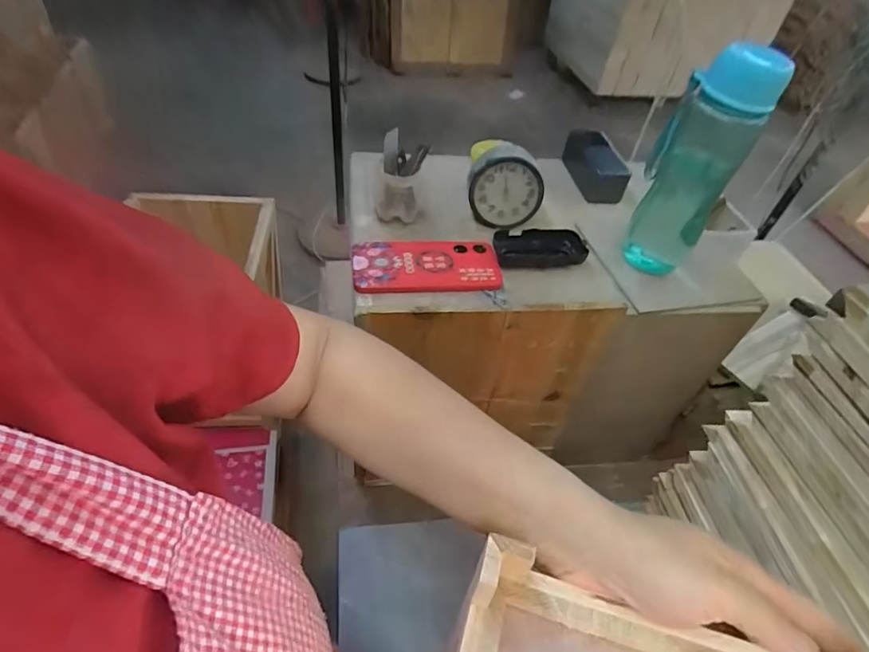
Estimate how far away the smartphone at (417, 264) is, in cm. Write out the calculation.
Edges: (351, 269), (500, 266)
Real span across the view ≈ 17.0 cm
Apparent span = √((500 - 351)² + (269 - 266)²) = 149 px
Focal length ≈ 480 px
Depth = focal length · real span / apparent span = 480 · 17.0 / 149 = 54.8 cm
